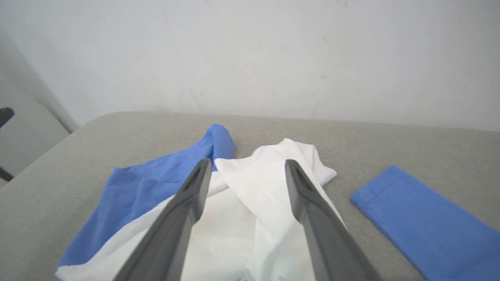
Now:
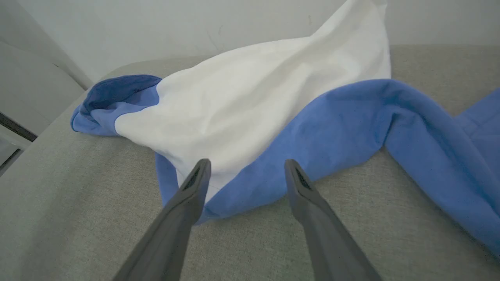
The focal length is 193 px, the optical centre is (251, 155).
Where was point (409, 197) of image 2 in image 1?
hidden
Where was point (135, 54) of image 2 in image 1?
[121, 100]
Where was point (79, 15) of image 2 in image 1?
[72, 63]
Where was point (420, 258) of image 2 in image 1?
out of view
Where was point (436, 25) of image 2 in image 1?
[368, 103]
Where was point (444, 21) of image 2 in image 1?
[373, 101]
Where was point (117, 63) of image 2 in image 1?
[102, 106]
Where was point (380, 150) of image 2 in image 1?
hidden
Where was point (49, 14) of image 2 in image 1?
[42, 57]
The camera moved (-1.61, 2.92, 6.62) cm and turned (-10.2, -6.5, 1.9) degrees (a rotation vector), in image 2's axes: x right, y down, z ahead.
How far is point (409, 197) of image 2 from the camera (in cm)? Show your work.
In image 1: hidden, so can't triangulate
Depth by eye ≈ 14.1 cm
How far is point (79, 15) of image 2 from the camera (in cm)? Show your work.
In image 1: (72, 63)
Lens distortion: too large to triangulate
Depth by eye ≈ 57.2 cm
